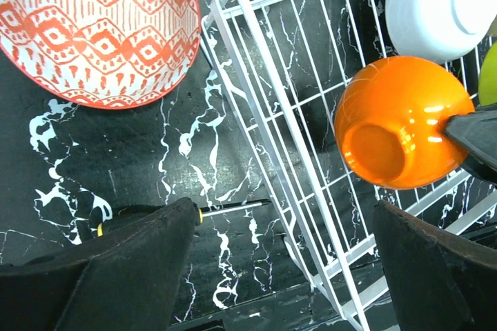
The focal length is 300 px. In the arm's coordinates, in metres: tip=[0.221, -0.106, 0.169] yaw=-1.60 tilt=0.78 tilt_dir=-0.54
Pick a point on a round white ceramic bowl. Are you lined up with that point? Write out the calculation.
Round white ceramic bowl: at (437, 27)
Spot straight below the gripper: (214, 155)
Offset right in the picture ≈ 0.176 m
Offset up in the picture ≈ 0.114 m
Picture right, in the arm's axes = (cos(yaw), sin(yaw)) = (cos(-1.60), sin(-1.60)) = (-0.029, -1.000)
Picture up, in the arm's axes = (-sin(yaw), cos(yaw)) = (1.000, -0.029)
Move = offset right × picture right + offset up × picture up = 0.176 × (-0.029, -1.000) + 0.114 × (1.000, -0.029) = (0.109, -0.179) m
Target = tip + move = (0.221, -0.106) + (0.109, -0.179) = (0.330, -0.285) m
Distance to move = √(0.109² + (-0.179)²) = 0.210 m
Lined up (within 0.02 m)? 0.210 ≥ 0.02, so no
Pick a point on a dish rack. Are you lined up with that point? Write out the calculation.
Dish rack: at (311, 170)
Spot straight below the gripper: (214, 155)
Offset right in the picture ≈ 0.027 m
Offset up in the picture ≈ 0.011 m, after correcting for the viewing angle (in raw pixels, the point is below the landing spot)
Picture right, in the arm's axes = (cos(yaw), sin(yaw)) = (cos(-1.60), sin(-1.60)) = (-0.029, -1.000)
Picture up, in the arm's axes = (-sin(yaw), cos(yaw)) = (1.000, -0.029)
Move = offset right × picture right + offset up × picture up = 0.027 × (-0.029, -1.000) + 0.011 × (1.000, -0.029) = (0.010, -0.027) m
Target = tip + move = (0.221, -0.106) + (0.010, -0.027) = (0.231, -0.133) m
Distance to move = √(0.010² + (-0.027)²) = 0.029 m
Lined up (within 0.02 m)? 0.029 ≥ 0.02, so no
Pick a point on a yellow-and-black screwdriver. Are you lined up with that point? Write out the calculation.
Yellow-and-black screwdriver: at (252, 203)
Spot straight below the gripper: (214, 155)
Offset right in the picture ≈ 0.036 m
Offset up in the picture ≈ -0.052 m
Picture right, in the arm's axes = (cos(yaw), sin(yaw)) = (cos(-1.60), sin(-1.60)) = (-0.029, -1.000)
Picture up, in the arm's axes = (-sin(yaw), cos(yaw)) = (1.000, -0.029)
Move = offset right × picture right + offset up × picture up = 0.036 × (-0.029, -1.000) + (-0.052) × (1.000, -0.029) = (-0.053, -0.034) m
Target = tip + move = (0.221, -0.106) + (-0.053, -0.034) = (0.168, -0.140) m
Distance to move = √((-0.053)² + (-0.034)²) = 0.063 m
Lined up (within 0.02 m)? 0.063 ≥ 0.02, so no
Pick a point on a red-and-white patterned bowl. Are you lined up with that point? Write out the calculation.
Red-and-white patterned bowl: at (106, 51)
Spot straight below the gripper: (214, 155)
Offset right in the picture ≈ -0.081 m
Offset up in the picture ≈ 0.089 m
Picture right, in the arm's axes = (cos(yaw), sin(yaw)) = (cos(-1.60), sin(-1.60)) = (-0.029, -1.000)
Picture up, in the arm's axes = (-sin(yaw), cos(yaw)) = (1.000, -0.029)
Move = offset right × picture right + offset up × picture up = -0.081 × (-0.029, -1.000) + 0.089 × (1.000, -0.029) = (0.091, 0.078) m
Target = tip + move = (0.221, -0.106) + (0.091, 0.078) = (0.312, -0.028) m
Distance to move = √(0.091² + 0.078²) = 0.120 m
Lined up (within 0.02 m)? 0.120 ≥ 0.02, so no
